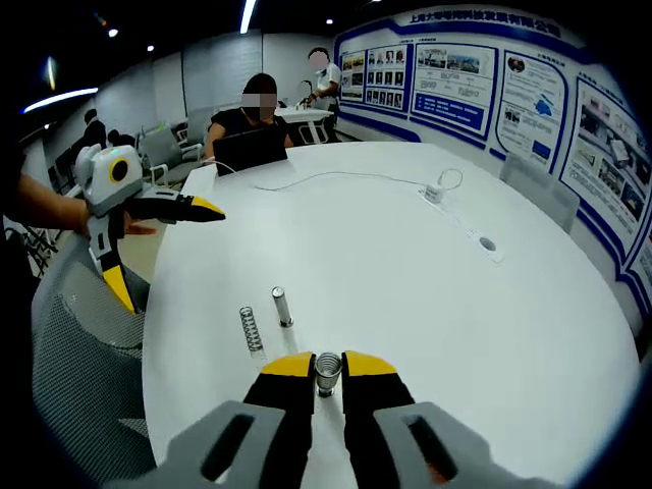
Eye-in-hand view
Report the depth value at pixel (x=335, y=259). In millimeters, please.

about 308 mm

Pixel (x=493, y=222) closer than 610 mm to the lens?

yes

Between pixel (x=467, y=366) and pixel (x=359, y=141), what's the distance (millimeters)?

about 4269 mm

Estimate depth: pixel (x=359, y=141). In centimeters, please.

about 375.8 cm

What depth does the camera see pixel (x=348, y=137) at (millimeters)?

about 4046 mm

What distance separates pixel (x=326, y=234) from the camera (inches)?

about 13.7 in

